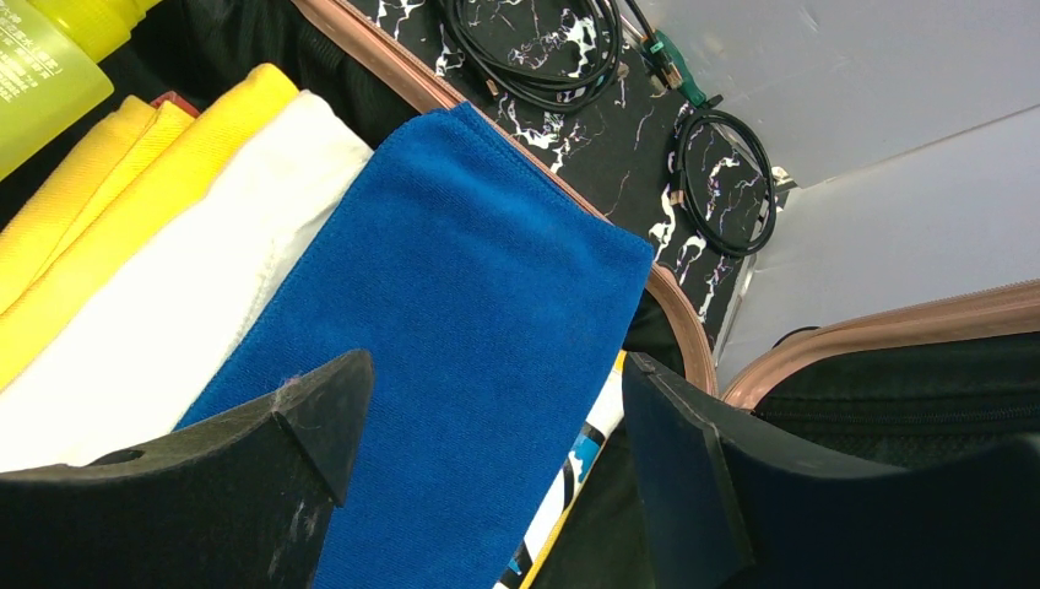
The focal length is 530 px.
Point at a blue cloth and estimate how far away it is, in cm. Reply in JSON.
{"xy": [460, 275], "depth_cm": 24.4}
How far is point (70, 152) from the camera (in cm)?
21.7
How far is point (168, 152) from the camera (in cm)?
21.7
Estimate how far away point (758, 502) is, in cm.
6.7
